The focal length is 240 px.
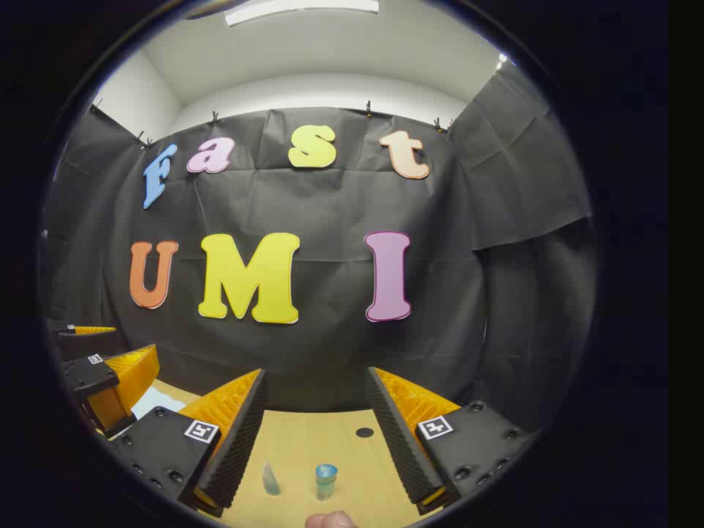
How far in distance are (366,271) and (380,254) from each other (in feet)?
0.25

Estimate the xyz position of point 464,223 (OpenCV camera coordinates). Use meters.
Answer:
(0.433, -0.182, 0.843)

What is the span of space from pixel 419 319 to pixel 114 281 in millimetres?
1215

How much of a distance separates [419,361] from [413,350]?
57 mm

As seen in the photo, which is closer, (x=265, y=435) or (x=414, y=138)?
(x=265, y=435)

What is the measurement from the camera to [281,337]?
0.67m

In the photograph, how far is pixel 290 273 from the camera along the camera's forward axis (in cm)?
70.4

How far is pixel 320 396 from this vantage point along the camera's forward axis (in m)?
0.69

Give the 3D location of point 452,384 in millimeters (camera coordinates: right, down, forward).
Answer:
(402, 494, 749)

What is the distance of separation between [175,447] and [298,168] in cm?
86.4

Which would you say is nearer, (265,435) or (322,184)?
(265,435)

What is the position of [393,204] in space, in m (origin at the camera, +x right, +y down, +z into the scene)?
(0.143, -0.226, 0.786)

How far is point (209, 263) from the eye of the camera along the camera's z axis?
674 mm

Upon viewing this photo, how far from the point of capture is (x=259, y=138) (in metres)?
0.75

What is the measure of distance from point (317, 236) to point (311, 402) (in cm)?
62.9

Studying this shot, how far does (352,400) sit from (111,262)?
1169mm

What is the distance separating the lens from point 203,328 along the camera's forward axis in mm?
650

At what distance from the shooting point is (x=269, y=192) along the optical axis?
0.73 metres

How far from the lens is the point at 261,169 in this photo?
74.4 centimetres

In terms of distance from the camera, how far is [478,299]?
2.612ft
